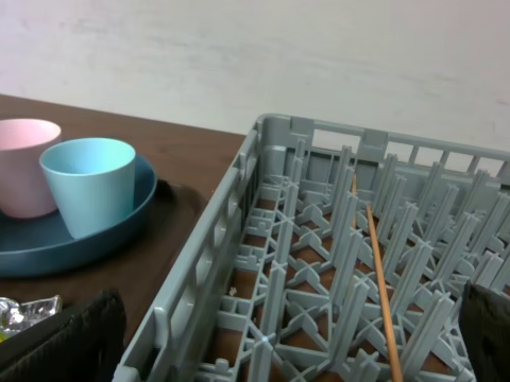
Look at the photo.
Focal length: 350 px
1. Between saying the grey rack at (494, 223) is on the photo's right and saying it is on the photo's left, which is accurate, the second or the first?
the first
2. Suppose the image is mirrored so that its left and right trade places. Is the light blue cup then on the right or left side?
right
